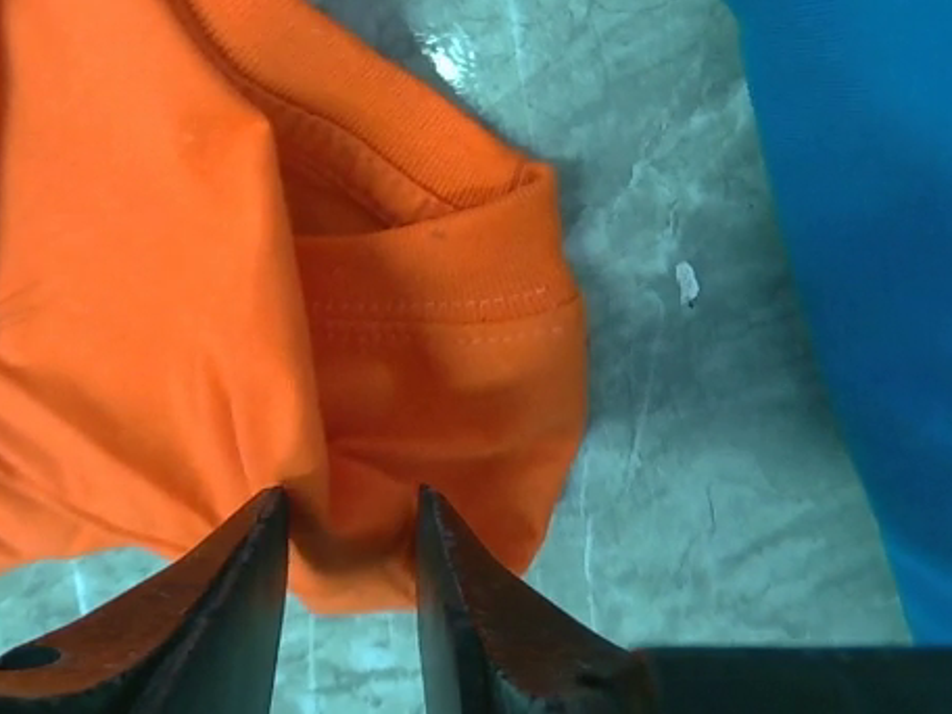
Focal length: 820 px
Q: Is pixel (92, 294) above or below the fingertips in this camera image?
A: above
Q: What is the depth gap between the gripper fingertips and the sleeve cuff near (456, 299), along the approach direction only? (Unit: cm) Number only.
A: 3.3
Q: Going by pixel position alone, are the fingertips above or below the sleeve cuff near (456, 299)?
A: below
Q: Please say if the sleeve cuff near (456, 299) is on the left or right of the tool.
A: right
